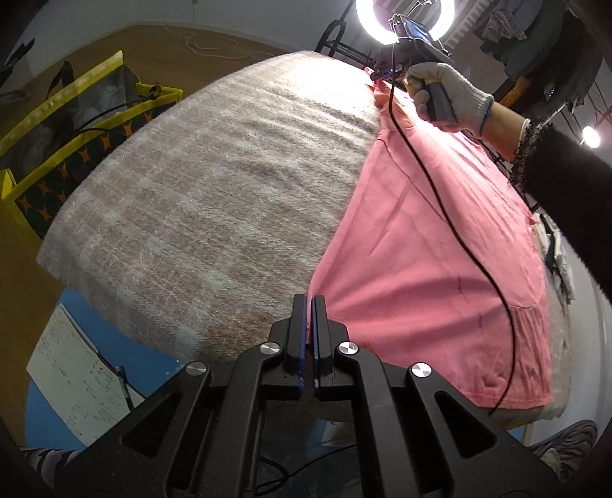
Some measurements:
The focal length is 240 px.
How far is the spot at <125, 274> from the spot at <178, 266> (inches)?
about 1.4 inches

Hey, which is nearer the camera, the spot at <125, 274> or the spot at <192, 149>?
the spot at <125, 274>

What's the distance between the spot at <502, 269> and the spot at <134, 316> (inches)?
about 14.3 inches

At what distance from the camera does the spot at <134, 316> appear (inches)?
about 4.1 inches

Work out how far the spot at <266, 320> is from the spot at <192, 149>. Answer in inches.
about 5.9 inches

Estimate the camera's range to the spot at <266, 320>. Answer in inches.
about 5.0 inches

